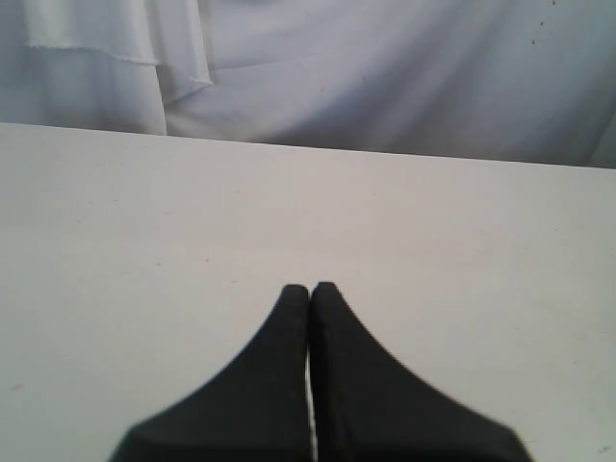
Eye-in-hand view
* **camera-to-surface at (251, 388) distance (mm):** 69
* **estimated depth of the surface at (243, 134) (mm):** 922
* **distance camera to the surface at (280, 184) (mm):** 595
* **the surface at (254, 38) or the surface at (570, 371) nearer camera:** surface at (570, 371)
